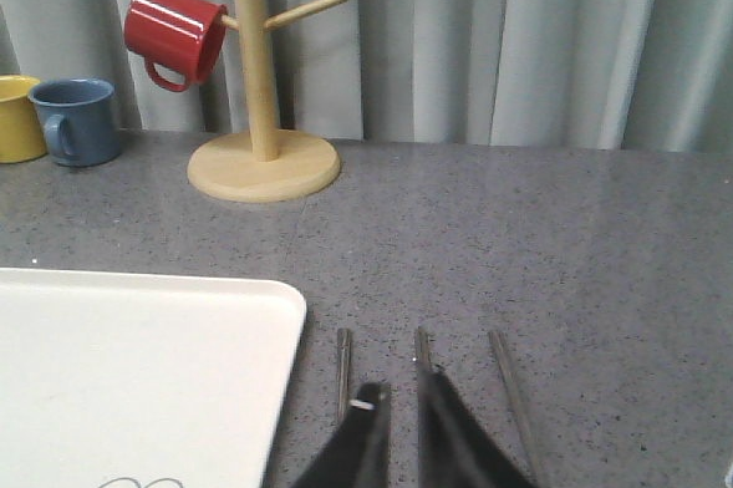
After a 300 mm push forward along its pointing axis, is the end effector still shy of the tray located at (138, 386)? True or false? false
Q: lateral offset of the tray located at (138, 386) from the end effector's fingertips. I need it in mm. Number only. Positive means right. -158
